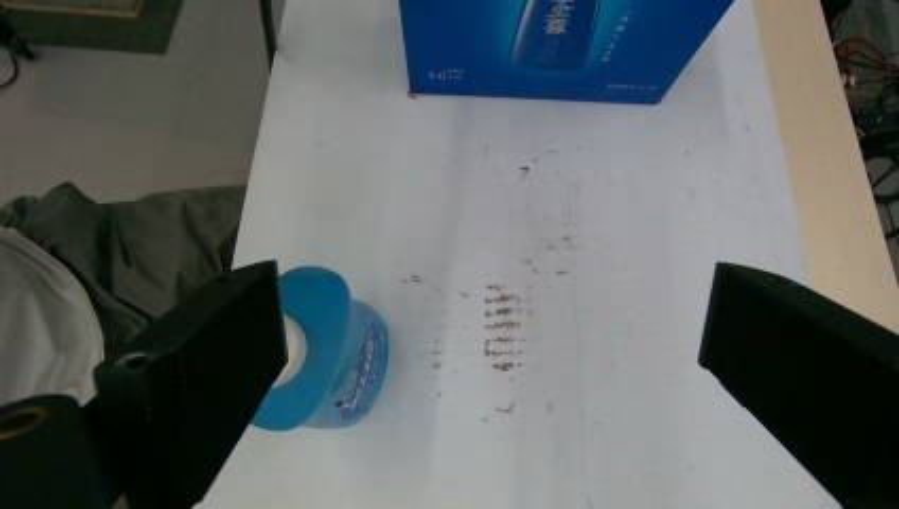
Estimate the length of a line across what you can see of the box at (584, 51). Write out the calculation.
True size ≈ 24.1 cm
Opposite edges: (406, 51), (694, 51)
Size in pixels = 694 - 406 = 288 px
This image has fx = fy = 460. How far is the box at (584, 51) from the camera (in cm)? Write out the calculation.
Depth = focal length × true size / size in pixels = 460 × 24.1 / 288 = 38.5 cm
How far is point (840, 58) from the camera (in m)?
1.235
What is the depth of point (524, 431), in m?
0.357
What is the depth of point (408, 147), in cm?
43.4
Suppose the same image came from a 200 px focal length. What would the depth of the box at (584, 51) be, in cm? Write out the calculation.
Depth = focal length × true size / size in pixels = 200 × 24.1 / 288 = 16.7 cm
